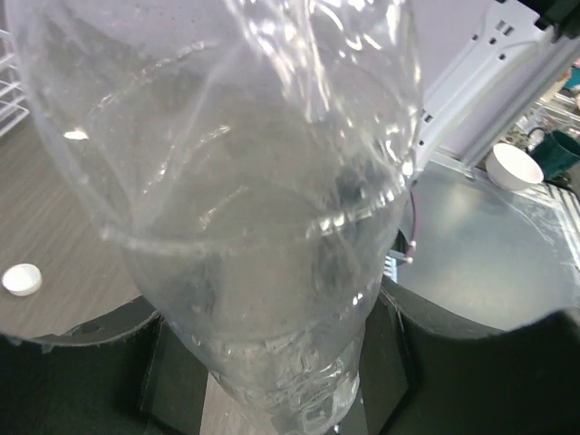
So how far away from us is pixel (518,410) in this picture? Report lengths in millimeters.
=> 45 mm
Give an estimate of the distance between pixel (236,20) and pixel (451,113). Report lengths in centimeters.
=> 36 cm
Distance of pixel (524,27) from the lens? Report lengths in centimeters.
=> 33 cm
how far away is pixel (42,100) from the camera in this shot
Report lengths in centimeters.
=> 7 cm
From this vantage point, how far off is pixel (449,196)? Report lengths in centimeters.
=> 69 cm
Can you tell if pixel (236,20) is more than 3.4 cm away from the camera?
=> Yes
